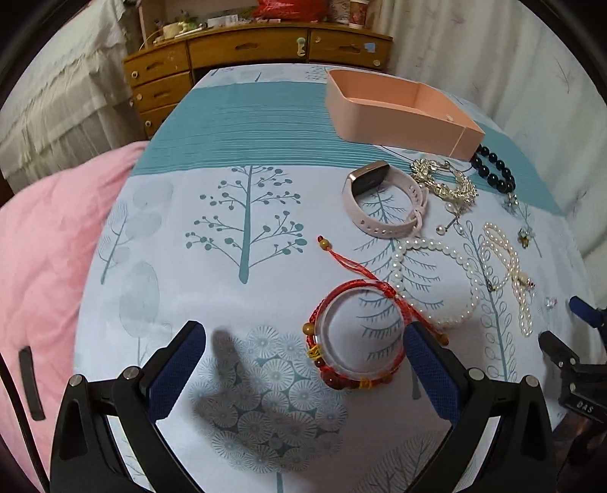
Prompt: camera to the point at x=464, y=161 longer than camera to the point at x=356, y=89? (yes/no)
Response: No

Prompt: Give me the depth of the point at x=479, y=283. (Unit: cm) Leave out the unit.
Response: 14.4

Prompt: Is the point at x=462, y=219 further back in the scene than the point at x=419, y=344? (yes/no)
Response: Yes

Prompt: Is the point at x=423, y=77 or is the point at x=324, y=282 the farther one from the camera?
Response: point at x=423, y=77

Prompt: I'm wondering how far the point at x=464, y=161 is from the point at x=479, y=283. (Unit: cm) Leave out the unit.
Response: 17.5

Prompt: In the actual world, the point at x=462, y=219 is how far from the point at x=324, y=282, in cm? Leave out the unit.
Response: 14.5

